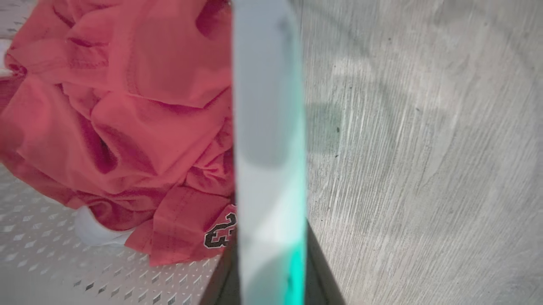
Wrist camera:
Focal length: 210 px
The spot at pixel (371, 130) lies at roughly 19.7 cm from the camera.
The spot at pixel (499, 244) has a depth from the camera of 21.0 cm.
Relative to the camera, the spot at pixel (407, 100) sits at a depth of 18.3 cm.
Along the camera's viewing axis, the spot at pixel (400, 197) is 21.6 cm out.
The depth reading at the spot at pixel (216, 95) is 16.4 cm.
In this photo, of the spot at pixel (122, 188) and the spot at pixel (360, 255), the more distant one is the spot at pixel (360, 255).
